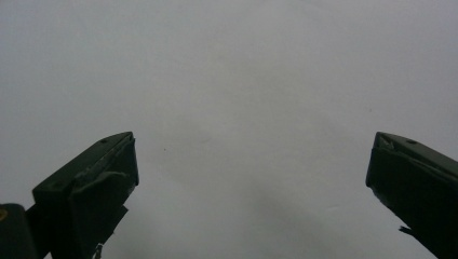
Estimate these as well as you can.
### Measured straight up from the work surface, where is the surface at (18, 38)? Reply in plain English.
Relative to the work surface, the height of the surface at (18, 38) is 0.0 cm.

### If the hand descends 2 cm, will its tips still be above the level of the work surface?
Yes

